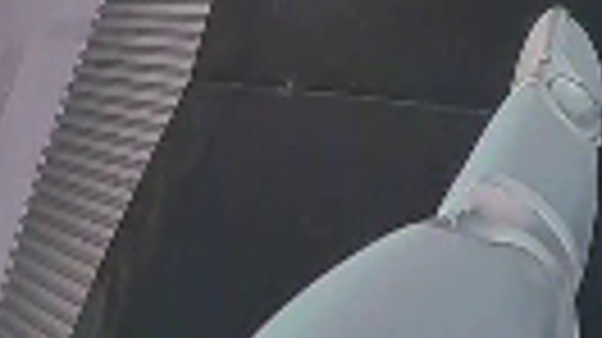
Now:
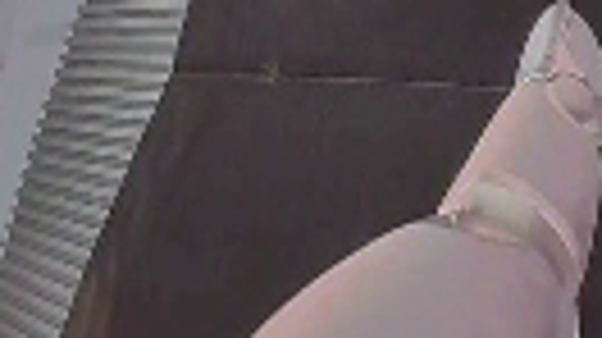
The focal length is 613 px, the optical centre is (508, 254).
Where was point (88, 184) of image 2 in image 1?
[104, 184]
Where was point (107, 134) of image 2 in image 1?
[123, 134]
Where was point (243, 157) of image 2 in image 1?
[259, 168]
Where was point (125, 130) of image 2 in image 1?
[141, 131]
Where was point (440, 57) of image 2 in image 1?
[456, 81]
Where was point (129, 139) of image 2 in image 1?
[146, 141]
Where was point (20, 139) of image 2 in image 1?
[36, 133]
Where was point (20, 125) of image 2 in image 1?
[37, 119]
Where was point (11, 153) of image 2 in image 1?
[27, 146]
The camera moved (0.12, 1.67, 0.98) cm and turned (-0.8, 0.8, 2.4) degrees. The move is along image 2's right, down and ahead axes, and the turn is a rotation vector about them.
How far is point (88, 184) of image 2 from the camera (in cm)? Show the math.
Match in image 1: (104, 184)
Lens distortion: too large to triangulate
Estimated depth ≈ 108.9 cm
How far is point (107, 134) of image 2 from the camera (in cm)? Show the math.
Match in image 1: (123, 134)
Lens distortion: too large to triangulate
Estimated depth ≈ 109.9 cm
